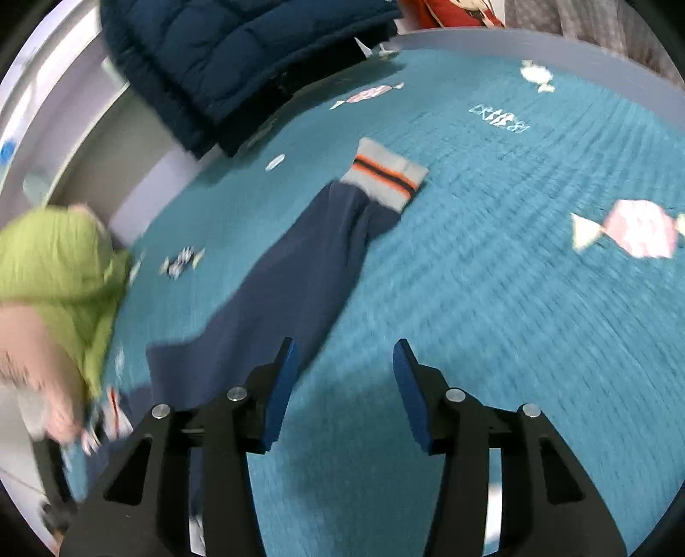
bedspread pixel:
(514, 300)
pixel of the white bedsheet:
No white bedsheet in view.
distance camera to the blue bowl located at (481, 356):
Not visible.
